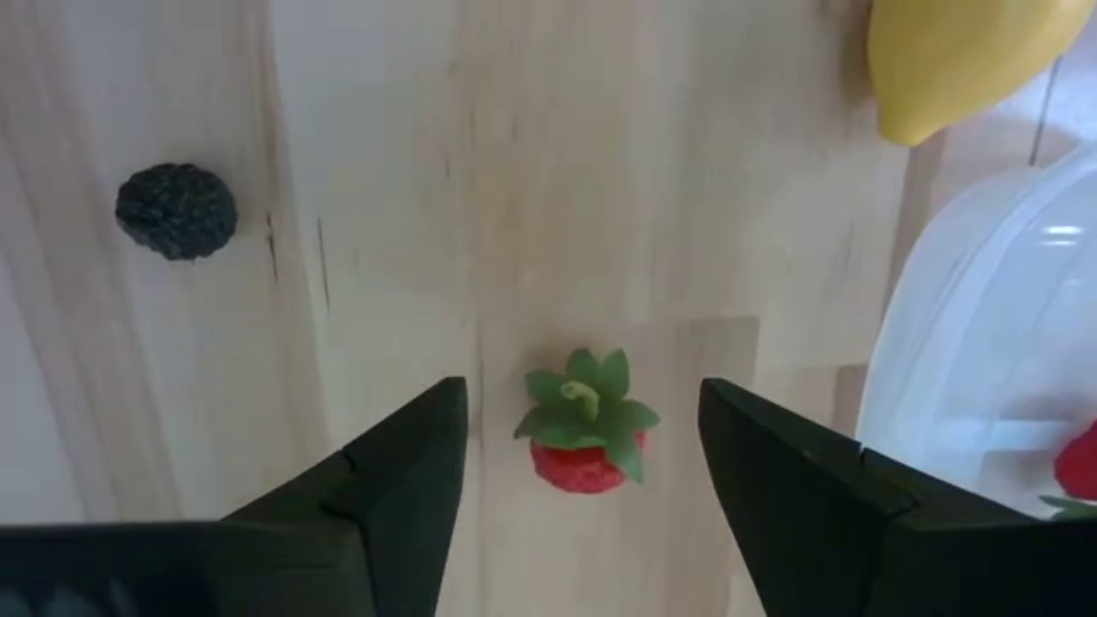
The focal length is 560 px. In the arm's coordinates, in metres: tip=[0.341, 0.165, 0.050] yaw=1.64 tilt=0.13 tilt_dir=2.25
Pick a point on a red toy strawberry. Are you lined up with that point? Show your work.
Red toy strawberry: pixel (585, 425)
Spot straight below the gripper: (558, 314)
Error right in the picture: about 0.003 m
Error up in the picture: about -0.023 m
Picture right, in the arm's axes = (cos(yaw), sin(yaw)) = (cos(1.64), sin(1.64)) = (-0.069, 0.998)
Picture up, in the arm's axes = (-sin(yaw), cos(yaw)) = (-0.998, -0.069)
Move = error right * picture right + error up * picture up = 0.003 * (-0.069, 0.998) + (-0.023) * (-0.998, -0.069) = (0.023, 0.005) m
Goal = tip + move = (0.341, 0.165) + (0.023, 0.005) = (0.364, 0.170) m
Length of the move = sqrt(0.023^2 + 0.005^2) = 0.024 m
Lined up (within 0.02 m)? 0.024 >= 0.02, so no
